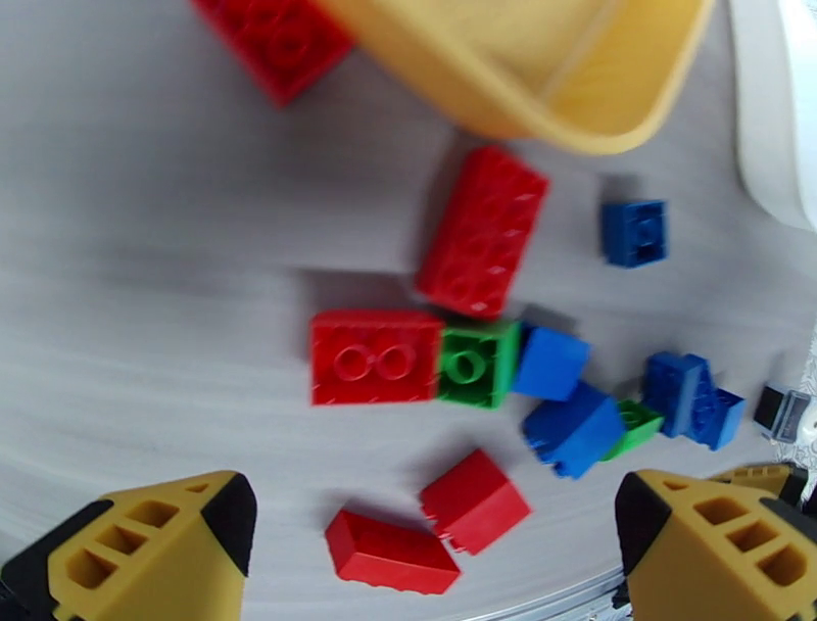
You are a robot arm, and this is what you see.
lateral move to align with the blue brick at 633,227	10.3 cm right
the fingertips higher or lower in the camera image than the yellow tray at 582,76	lower
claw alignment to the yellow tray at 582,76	7.3 cm right, then 9.9 cm up
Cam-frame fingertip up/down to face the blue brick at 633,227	up
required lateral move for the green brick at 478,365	right
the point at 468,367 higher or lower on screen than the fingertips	higher
